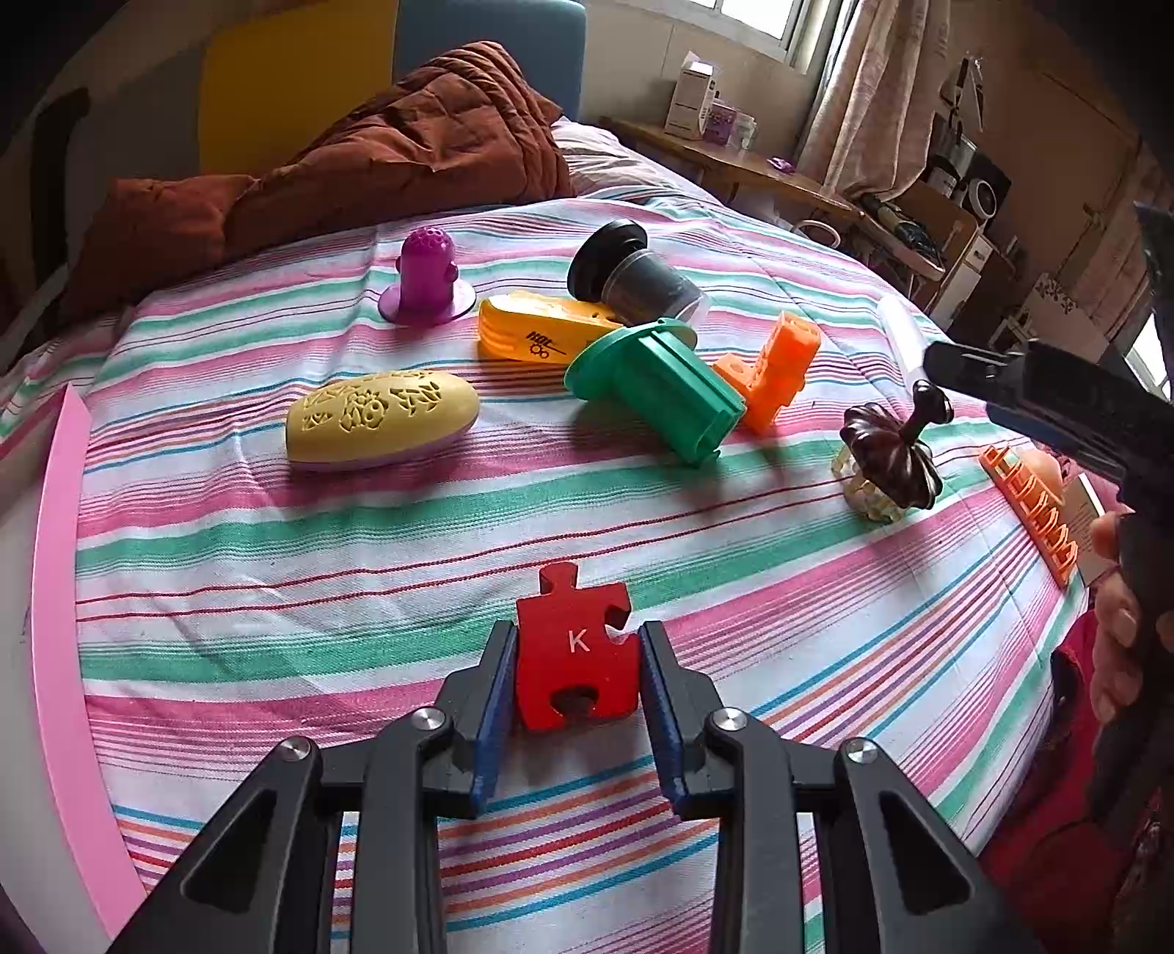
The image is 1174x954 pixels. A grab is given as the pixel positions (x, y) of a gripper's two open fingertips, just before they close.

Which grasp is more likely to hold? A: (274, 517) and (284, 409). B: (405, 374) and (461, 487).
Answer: B

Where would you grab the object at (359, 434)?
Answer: [[327, 382], [335, 534]]

